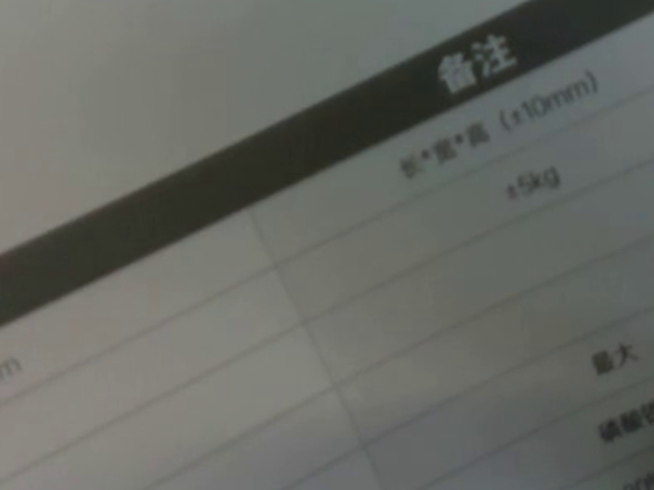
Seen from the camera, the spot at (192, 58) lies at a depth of 0.13 meters.
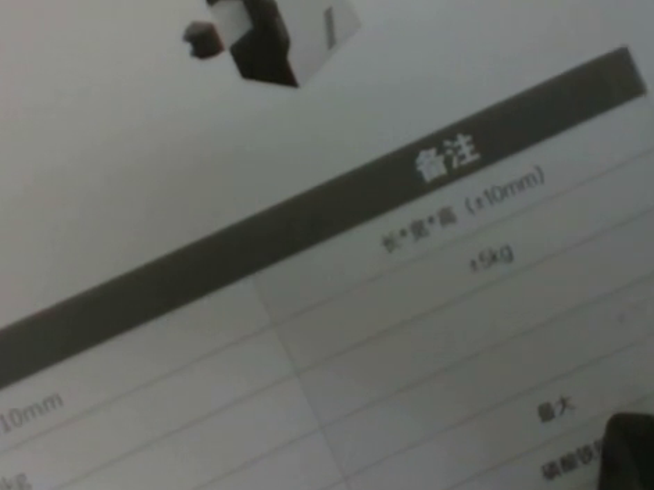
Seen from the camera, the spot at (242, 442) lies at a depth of 0.11 meters.
